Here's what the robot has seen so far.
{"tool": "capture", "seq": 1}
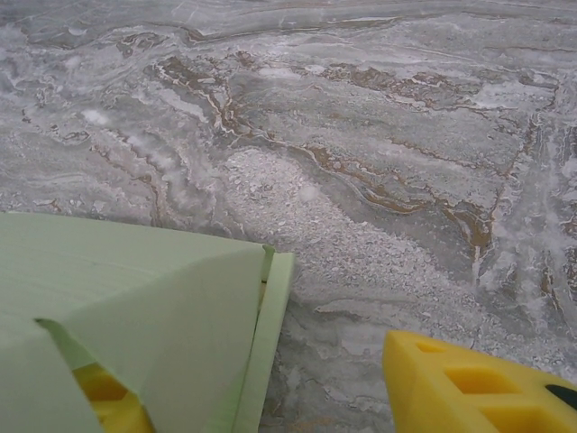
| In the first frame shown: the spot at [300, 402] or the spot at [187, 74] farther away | spot at [187, 74] |
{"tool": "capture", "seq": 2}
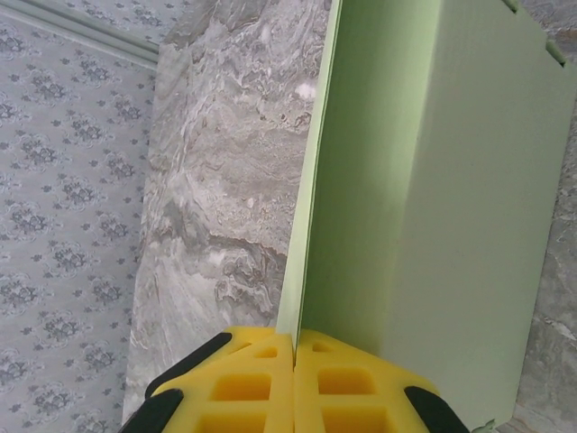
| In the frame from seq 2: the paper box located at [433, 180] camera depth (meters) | 0.10 |
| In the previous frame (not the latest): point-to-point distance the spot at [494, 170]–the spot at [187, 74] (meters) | 0.26 |
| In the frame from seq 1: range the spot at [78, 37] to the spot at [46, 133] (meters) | 0.17 |
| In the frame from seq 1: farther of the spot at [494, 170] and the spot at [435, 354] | spot at [494, 170] |
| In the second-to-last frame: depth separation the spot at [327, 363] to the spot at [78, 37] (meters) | 0.23 |
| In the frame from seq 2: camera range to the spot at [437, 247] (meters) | 0.11 |
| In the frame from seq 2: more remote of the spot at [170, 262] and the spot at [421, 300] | spot at [170, 262] |
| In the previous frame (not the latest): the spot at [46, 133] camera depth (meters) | 0.28 |
